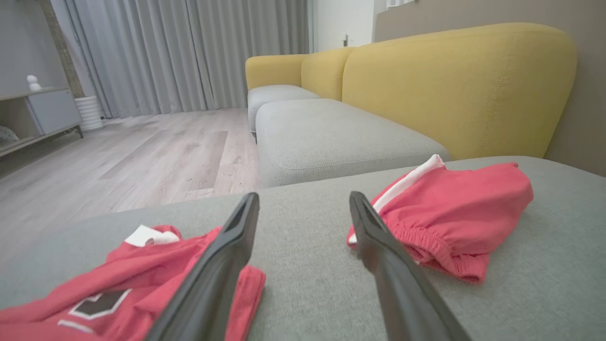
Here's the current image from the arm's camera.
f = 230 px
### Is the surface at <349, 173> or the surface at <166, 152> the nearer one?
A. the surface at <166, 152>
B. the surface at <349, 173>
B

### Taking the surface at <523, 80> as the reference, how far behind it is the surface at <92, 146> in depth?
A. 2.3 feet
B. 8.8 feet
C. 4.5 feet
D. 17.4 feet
C

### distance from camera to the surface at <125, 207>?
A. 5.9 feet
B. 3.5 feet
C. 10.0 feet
B

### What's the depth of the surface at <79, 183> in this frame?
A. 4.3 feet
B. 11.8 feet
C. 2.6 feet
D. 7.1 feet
A

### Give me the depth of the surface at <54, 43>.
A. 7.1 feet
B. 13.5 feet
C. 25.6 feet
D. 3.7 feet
A

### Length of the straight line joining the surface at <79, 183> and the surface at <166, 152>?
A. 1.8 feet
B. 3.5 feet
A

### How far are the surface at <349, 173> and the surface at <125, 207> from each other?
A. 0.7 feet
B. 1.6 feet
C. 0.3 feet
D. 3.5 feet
D

